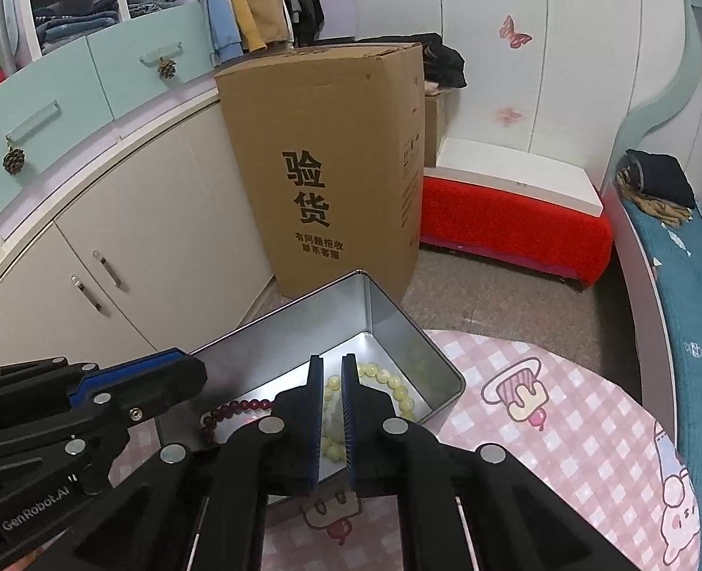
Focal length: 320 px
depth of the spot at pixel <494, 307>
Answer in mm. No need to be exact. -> 1074
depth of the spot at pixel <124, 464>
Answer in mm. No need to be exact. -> 166
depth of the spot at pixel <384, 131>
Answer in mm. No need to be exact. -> 582
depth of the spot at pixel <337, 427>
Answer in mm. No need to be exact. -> 184
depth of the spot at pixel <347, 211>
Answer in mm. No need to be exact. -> 777
